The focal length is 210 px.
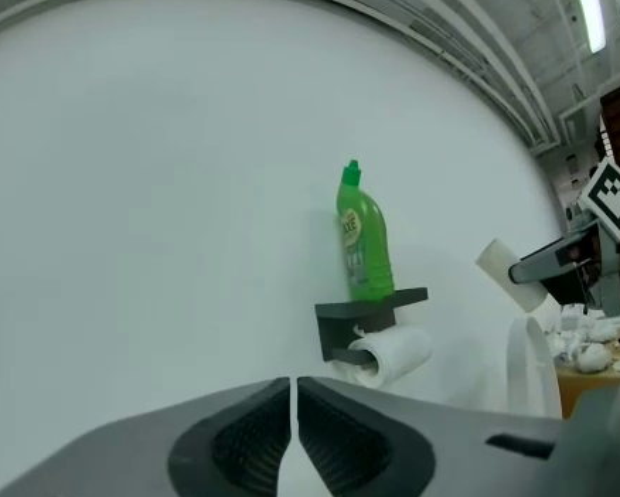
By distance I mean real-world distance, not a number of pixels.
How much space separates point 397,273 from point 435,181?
344mm

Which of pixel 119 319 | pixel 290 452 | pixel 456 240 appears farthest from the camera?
pixel 456 240

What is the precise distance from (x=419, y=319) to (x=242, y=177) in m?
0.461

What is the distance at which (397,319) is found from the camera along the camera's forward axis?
1.343 ft

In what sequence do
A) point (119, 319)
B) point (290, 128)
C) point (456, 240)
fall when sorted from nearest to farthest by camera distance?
1. point (119, 319)
2. point (290, 128)
3. point (456, 240)

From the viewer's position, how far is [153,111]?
1.044 ft

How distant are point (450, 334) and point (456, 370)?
98 millimetres

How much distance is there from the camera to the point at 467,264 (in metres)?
0.552

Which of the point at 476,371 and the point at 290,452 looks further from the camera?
the point at 476,371

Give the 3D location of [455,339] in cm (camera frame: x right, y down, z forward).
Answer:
(37.4, 21.9, 46.1)

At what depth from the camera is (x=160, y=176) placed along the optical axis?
297mm

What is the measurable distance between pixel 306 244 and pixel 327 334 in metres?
0.159

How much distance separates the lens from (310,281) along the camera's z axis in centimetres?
35.5

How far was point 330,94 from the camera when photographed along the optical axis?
0.515m

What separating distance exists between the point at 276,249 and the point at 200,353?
0.199 meters

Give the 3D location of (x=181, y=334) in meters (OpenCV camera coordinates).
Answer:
(-0.181, 0.120, 0.254)

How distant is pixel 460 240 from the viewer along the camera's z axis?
56.5 centimetres

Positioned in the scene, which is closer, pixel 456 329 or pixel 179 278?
pixel 179 278

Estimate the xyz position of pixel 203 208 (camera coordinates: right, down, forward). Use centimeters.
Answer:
(-16.8, -6.6, 31.3)

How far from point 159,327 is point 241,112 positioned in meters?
0.424

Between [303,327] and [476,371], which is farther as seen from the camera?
[476,371]

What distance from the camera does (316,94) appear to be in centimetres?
49.4

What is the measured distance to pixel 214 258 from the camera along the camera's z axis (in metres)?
0.302
